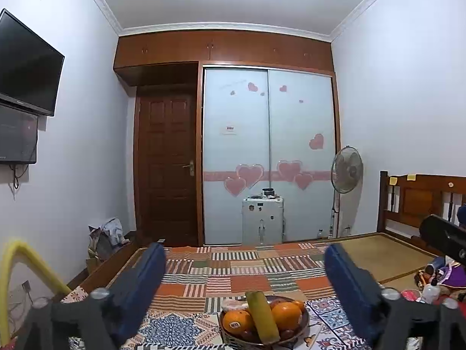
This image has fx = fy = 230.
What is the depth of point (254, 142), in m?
2.36
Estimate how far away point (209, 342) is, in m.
0.39
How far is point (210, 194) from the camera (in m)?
2.34
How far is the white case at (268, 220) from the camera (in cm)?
200.3
